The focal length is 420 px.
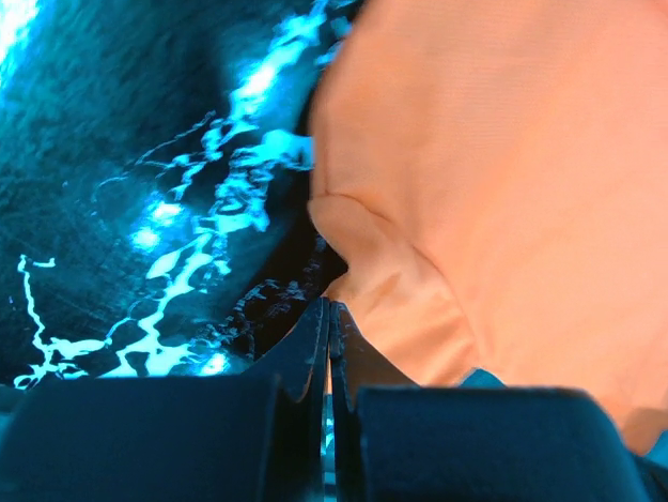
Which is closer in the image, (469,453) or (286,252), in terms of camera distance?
(469,453)

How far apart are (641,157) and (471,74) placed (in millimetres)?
118

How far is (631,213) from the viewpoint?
23.0 centimetres

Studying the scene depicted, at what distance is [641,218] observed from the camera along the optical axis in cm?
23.5

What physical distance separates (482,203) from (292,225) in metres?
0.089

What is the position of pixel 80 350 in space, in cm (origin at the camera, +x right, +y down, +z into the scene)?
(-10.7, 4.2, 17.5)

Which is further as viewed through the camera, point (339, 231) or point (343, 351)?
point (339, 231)

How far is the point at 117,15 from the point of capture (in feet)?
0.390

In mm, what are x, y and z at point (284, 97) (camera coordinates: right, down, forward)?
(-17, -54, 147)

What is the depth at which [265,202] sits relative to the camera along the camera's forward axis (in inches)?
6.57

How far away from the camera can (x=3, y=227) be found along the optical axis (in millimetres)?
139

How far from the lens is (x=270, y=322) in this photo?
0.203 metres

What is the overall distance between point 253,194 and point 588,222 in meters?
0.180

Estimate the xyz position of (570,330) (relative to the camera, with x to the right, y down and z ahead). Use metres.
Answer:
(0.157, 0.053, 0.273)

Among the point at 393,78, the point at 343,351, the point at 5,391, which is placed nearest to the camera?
the point at 343,351

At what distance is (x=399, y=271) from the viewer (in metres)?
0.187

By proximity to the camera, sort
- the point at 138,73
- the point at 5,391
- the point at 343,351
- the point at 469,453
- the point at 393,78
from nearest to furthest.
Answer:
the point at 469,453 → the point at 343,351 → the point at 138,73 → the point at 393,78 → the point at 5,391

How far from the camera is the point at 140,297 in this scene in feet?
0.561

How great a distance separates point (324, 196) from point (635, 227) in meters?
0.192

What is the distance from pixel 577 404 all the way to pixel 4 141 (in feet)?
0.520

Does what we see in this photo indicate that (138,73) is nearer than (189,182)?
Yes

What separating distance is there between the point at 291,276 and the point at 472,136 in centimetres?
9.9

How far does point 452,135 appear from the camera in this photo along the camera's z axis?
0.556 ft
